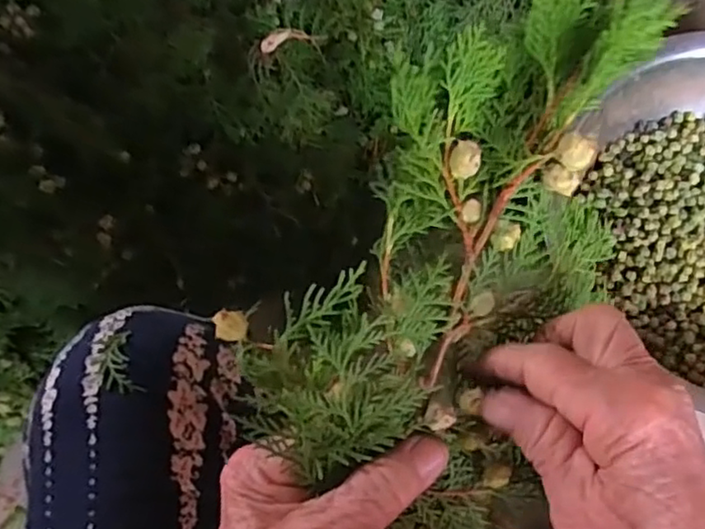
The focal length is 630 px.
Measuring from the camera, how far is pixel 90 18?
2.384ft

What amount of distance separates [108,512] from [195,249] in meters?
0.50

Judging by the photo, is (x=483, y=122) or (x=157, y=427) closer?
(x=483, y=122)

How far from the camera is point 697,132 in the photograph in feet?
2.46

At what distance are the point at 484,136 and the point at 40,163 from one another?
1.744ft

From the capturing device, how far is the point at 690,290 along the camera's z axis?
0.68 meters

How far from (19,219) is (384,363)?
2.011 ft

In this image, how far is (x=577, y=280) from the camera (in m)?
0.27

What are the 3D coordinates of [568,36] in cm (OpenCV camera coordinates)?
(8.9, -9.4, 25.3)

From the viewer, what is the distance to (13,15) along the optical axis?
0.73 metres

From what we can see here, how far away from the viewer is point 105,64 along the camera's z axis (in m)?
0.74

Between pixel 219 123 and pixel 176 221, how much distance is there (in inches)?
5.02

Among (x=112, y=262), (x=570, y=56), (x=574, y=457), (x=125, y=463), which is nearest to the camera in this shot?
(x=574, y=457)

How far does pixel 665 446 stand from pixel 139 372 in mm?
257

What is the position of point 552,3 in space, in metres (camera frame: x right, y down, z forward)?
(0.082, -0.106, 0.253)

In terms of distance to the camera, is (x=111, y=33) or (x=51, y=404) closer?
(x=51, y=404)

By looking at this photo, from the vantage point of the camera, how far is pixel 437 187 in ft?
0.83

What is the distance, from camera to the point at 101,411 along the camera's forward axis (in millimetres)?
339

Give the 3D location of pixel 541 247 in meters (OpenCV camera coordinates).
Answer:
(0.083, -0.007, 0.267)

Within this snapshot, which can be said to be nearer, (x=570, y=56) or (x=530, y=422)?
(x=530, y=422)

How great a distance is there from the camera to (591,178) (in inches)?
29.59

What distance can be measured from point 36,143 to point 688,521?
65.8 centimetres

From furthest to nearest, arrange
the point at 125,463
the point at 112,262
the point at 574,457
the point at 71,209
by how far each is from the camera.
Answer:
the point at 112,262 → the point at 71,209 → the point at 125,463 → the point at 574,457
